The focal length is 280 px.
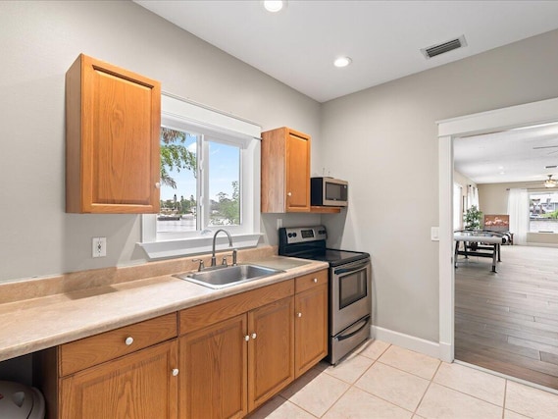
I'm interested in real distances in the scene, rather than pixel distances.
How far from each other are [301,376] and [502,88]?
2.93 meters

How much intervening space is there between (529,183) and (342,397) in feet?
43.8

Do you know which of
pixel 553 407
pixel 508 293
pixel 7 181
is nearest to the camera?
pixel 7 181

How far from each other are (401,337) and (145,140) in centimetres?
287

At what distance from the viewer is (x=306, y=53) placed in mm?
2455

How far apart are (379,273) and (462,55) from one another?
7.17ft

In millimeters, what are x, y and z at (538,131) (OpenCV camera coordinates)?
(4178, -1243, 4336)

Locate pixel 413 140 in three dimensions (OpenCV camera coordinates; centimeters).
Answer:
(135, -69, 276)

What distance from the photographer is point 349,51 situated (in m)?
2.40

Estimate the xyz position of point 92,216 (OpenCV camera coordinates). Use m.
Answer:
(-1.11, 0.04, 1.73)

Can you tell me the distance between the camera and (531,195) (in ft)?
36.1

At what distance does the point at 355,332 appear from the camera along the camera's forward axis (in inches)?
107

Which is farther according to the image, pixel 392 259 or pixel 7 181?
pixel 392 259

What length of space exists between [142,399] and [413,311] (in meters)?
2.42

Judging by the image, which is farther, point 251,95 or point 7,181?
point 251,95

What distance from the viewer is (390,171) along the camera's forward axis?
2.91m

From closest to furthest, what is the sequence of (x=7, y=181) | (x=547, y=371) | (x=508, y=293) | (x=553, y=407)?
(x=7, y=181)
(x=553, y=407)
(x=547, y=371)
(x=508, y=293)

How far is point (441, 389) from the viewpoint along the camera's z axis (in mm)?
2120

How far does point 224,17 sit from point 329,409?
2.86m

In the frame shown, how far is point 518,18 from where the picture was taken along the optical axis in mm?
1926

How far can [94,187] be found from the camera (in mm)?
1490

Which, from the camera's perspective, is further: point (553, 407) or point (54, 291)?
point (553, 407)

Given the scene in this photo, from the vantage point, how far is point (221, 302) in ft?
5.38
